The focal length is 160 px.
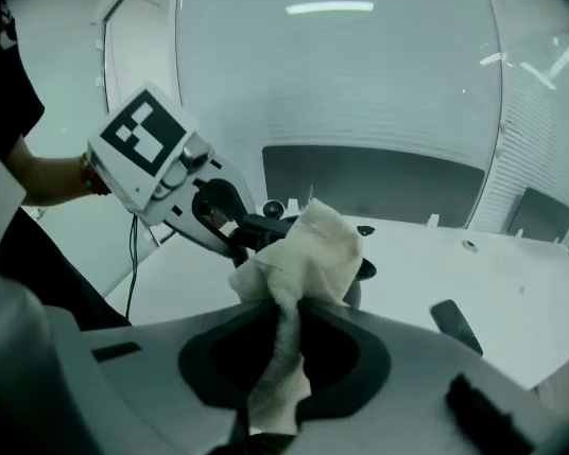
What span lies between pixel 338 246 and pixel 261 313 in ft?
0.212

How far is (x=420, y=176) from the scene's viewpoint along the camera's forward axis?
40.7 centimetres

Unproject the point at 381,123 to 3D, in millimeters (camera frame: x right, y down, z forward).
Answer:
(303, -322, 396)

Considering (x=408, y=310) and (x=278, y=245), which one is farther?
(x=408, y=310)

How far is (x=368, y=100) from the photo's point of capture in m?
0.369

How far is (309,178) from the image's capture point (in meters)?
0.537

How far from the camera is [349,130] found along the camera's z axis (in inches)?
17.44

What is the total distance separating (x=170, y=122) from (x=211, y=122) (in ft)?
1.979

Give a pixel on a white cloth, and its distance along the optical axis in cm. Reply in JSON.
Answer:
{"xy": [300, 252], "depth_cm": 10.5}

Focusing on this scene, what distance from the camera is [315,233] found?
0.349 ft

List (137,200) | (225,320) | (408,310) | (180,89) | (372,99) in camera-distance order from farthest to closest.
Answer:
(180,89) > (372,99) > (408,310) > (137,200) > (225,320)

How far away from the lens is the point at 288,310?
98 mm

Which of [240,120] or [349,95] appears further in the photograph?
[240,120]

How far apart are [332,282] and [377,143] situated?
52.6 cm

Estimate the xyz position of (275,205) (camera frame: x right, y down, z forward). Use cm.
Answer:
(-2.7, -6.6, 47.0)

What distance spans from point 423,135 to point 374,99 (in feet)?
0.641

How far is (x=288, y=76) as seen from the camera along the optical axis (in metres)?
0.394

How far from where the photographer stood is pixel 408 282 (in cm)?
31.7
